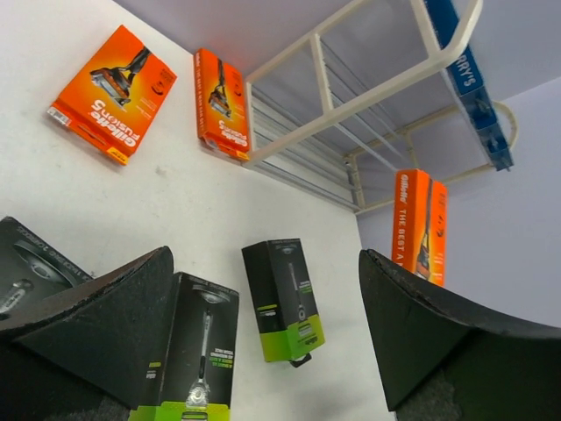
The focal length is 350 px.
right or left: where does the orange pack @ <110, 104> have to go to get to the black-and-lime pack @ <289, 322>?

Right.

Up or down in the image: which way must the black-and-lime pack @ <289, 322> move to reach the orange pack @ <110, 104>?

Up.

